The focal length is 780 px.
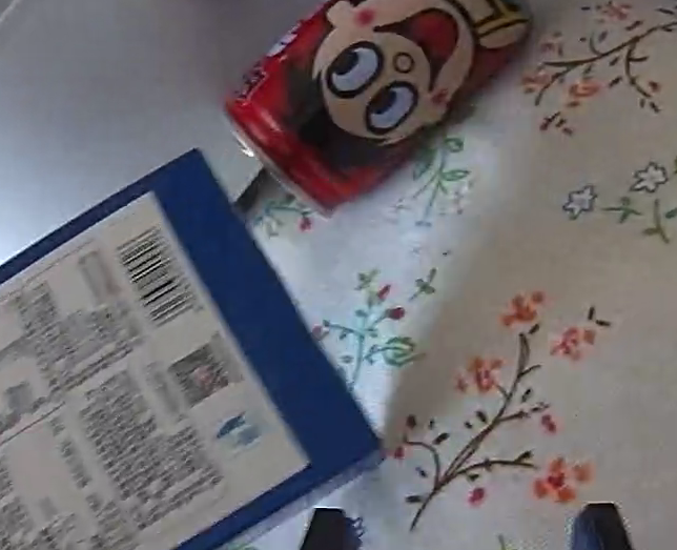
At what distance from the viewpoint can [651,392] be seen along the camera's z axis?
141 millimetres

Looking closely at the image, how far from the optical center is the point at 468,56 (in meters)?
0.203

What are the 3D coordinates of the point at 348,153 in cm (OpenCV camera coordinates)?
(0.2, -3.2, 20.3)

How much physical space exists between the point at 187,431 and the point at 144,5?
0.398 ft

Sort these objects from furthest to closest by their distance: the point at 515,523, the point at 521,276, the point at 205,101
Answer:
the point at 205,101 → the point at 521,276 → the point at 515,523

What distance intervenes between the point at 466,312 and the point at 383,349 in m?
0.024

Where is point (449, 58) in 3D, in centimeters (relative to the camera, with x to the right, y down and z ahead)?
(2.8, -5.7, 20.1)

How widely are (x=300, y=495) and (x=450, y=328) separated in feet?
0.183

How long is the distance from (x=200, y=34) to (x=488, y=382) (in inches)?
5.18

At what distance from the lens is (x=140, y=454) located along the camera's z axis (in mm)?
159

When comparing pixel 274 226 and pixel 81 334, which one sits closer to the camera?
pixel 81 334

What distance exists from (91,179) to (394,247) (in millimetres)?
94

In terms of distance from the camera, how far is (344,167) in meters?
0.205

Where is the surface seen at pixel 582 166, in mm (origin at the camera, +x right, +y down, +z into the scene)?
(59, -27, 184)

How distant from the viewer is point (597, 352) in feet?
0.504

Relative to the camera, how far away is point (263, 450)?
158 mm

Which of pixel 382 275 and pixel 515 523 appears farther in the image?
pixel 382 275

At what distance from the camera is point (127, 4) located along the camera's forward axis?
8.15 inches

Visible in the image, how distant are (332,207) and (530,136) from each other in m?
0.057

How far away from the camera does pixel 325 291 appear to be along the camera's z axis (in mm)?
221

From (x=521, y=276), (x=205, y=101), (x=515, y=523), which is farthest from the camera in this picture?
(x=205, y=101)

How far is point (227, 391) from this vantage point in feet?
0.536
